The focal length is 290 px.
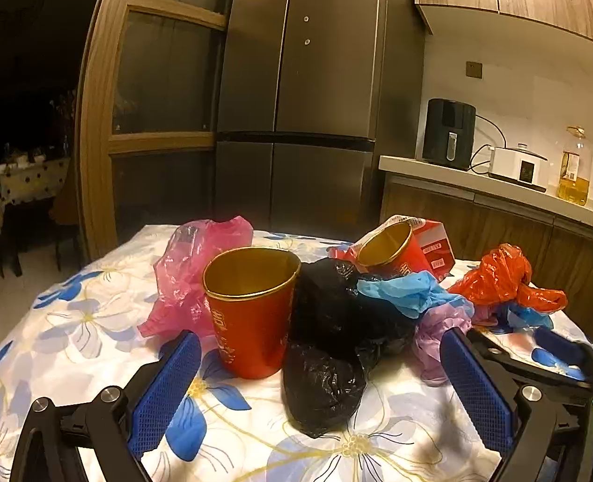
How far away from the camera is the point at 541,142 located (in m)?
0.958

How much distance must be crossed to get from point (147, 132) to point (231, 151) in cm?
37.6

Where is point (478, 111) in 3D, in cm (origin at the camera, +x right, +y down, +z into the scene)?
(87.7, -65.5, 111.4)

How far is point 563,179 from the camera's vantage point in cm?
81.2

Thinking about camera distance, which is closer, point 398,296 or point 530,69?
point 398,296

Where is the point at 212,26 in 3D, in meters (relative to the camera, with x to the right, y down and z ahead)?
(-0.410, -0.990, 1.024)

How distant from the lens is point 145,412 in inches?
2.50

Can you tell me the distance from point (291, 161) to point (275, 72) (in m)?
0.352

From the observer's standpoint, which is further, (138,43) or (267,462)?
(138,43)

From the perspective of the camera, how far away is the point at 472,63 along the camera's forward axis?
1061 millimetres

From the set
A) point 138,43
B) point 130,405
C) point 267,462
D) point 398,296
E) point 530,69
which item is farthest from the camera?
point 530,69

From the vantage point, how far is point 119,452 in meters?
0.044

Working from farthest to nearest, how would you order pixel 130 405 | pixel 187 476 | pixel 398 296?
pixel 398 296, pixel 187 476, pixel 130 405

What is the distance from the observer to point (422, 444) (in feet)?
0.470

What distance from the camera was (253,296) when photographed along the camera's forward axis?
6.41 inches

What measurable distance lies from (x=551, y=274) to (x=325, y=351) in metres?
0.946

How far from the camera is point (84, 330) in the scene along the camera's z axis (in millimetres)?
203

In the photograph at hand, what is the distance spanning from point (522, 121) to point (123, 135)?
1.742 meters

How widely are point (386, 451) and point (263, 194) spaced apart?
103.2cm

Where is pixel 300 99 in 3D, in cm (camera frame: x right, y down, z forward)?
(0.7, -48.7, 91.3)

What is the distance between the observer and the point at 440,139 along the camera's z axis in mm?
1042

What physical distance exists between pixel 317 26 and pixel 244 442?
1.089 meters

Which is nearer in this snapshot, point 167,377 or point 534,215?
point 167,377
